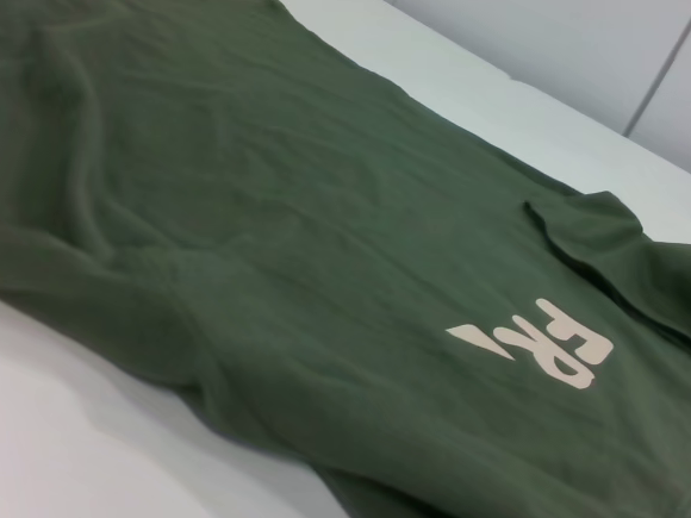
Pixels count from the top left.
Query: Which is closest to the camera between the surface at 666,158 and the surface at 311,263?
Result: surface at 311,263
Query: which one is more distant the surface at 434,222 or the surface at 163,47
Result: surface at 163,47
Query: How much extra depth does the surface at 654,30 have over the surface at 58,124, in mm? Just the number.
Result: 499
Query: how far away is the shirt near 307,237 from the camera in this shot
(Unit: mm) Just the number.
Result: 369
Query: What depth would a depth sensor at the camera report for the surface at 672,54, in mm? Just the number.
Result: 859
Query: Based on this photo, what's the distance between the surface at 163,47 and the shirt near 307,237, in mm? Just the number.
Result: 238
